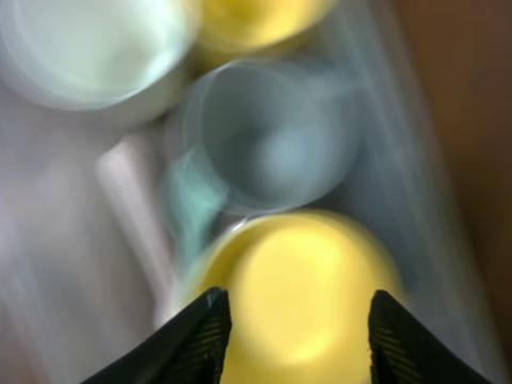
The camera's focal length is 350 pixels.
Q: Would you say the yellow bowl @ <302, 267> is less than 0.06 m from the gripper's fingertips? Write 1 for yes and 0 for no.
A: 0
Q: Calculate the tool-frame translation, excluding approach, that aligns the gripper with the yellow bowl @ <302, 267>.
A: right: 0.004 m, down: 0.067 m
